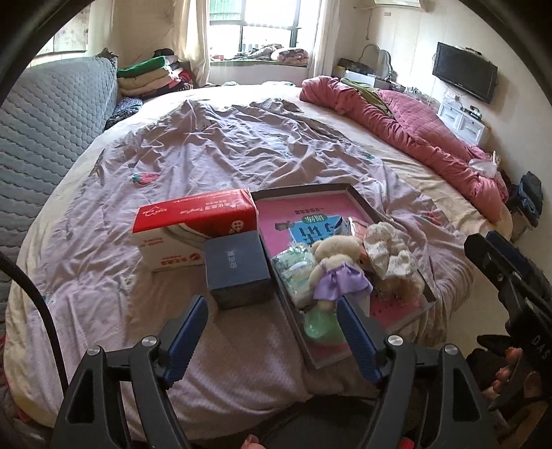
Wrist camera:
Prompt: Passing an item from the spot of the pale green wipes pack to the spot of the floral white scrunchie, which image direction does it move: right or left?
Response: right

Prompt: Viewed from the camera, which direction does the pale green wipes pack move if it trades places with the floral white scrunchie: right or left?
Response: right

